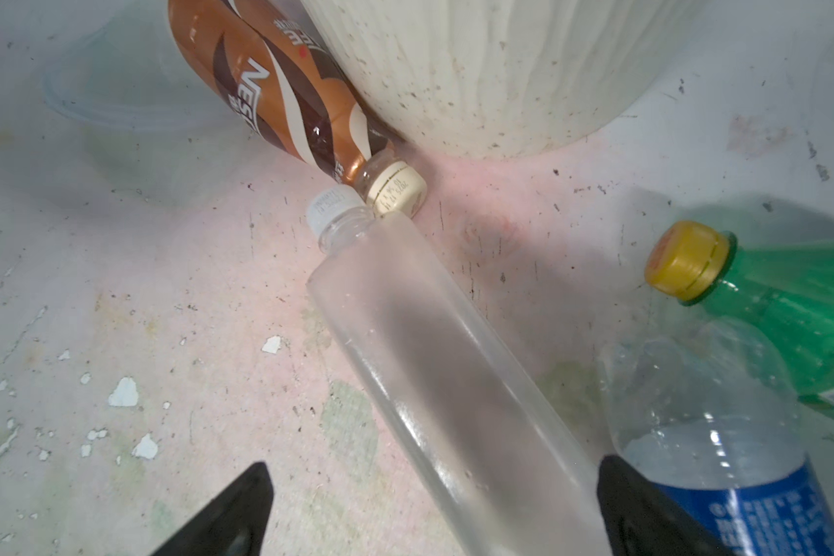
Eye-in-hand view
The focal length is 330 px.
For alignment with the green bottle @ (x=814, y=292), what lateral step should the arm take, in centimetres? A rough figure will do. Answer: Right: 15 cm.
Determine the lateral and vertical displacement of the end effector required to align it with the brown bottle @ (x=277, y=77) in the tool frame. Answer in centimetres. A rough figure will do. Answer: Left: 7 cm, up: 10 cm.
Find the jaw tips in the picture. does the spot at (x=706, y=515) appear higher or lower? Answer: Lower.
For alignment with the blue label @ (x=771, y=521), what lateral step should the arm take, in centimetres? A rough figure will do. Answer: Right: 11 cm.
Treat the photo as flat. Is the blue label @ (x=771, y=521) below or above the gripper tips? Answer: Below.
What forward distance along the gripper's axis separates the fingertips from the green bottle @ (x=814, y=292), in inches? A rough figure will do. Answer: Roughly 2 in.
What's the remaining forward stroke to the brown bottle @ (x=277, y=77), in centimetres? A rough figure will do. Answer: Roughly 13 cm.
